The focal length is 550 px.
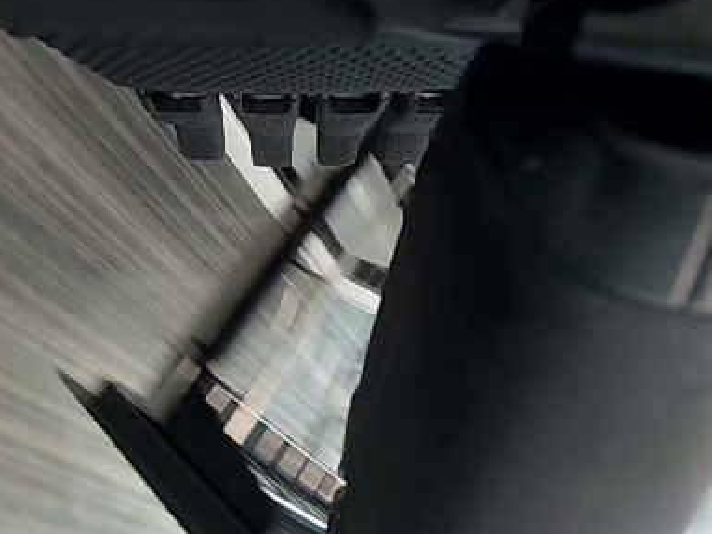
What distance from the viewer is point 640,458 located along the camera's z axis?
0.05 m

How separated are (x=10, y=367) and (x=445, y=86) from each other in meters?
0.85

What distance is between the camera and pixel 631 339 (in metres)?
0.05

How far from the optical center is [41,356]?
0.78m

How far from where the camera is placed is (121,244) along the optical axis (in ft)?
2.64

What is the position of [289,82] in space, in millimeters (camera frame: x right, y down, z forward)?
(-11, -30, 88)

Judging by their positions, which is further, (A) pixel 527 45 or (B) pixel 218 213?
(B) pixel 218 213

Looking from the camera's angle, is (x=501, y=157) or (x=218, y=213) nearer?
(x=501, y=157)

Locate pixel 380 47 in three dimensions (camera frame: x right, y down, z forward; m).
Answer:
(0.003, -0.026, 0.065)

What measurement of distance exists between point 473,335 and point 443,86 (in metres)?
0.04

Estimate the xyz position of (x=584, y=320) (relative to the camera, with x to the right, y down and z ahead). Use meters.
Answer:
(0.019, 0.004, 0.050)

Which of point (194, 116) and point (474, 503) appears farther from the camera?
point (194, 116)

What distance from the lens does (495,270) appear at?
0.175 feet

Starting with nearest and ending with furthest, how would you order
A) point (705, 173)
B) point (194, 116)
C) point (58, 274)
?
point (705, 173) < point (194, 116) < point (58, 274)

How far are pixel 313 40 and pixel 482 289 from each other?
3.2 centimetres

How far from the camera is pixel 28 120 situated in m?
0.63

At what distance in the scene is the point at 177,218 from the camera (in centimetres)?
86.3

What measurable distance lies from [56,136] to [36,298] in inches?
9.02

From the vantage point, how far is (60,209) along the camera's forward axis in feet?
2.34

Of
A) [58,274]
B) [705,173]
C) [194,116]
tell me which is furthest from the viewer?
[58,274]

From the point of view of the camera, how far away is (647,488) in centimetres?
5.5

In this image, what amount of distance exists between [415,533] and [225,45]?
6.1 cm
